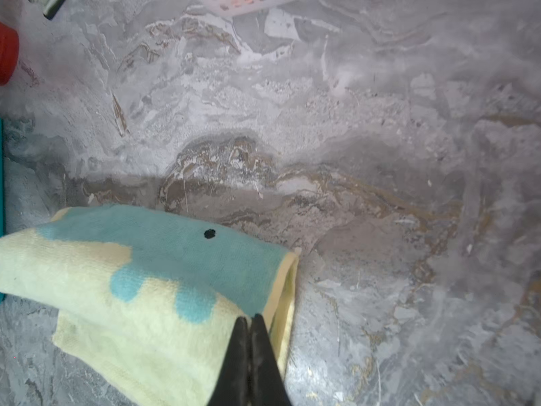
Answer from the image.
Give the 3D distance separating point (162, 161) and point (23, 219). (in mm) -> 263 millimetres
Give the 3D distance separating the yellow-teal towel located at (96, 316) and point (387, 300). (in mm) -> 176 millimetres
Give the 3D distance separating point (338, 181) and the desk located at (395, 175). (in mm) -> 33 millimetres
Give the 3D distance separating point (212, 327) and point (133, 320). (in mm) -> 51 millimetres
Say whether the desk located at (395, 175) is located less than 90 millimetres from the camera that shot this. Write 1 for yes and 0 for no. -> 0
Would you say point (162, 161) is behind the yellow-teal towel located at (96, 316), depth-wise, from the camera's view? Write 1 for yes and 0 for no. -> 1
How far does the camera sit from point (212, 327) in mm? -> 102 millimetres
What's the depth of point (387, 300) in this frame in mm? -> 145 millimetres
